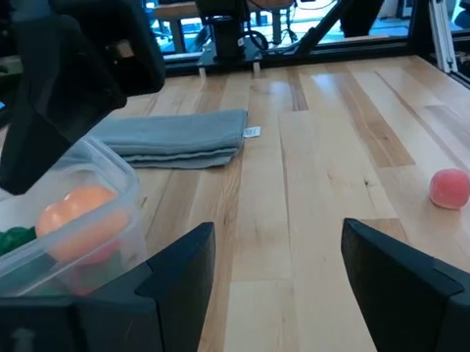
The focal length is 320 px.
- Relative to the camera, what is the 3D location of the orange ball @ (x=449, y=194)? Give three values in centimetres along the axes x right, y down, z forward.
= (16.3, 1.2, 25.4)
